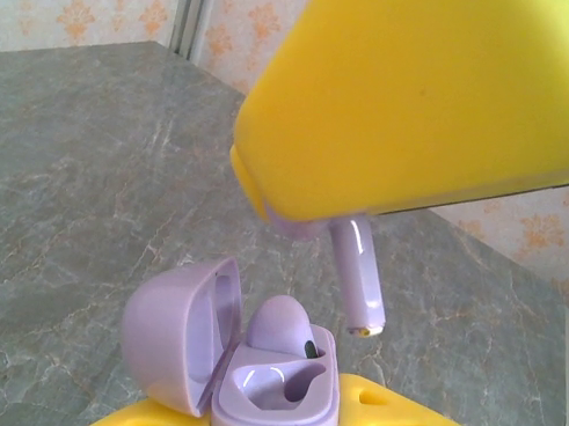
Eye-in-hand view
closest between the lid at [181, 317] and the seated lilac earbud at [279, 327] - the lid
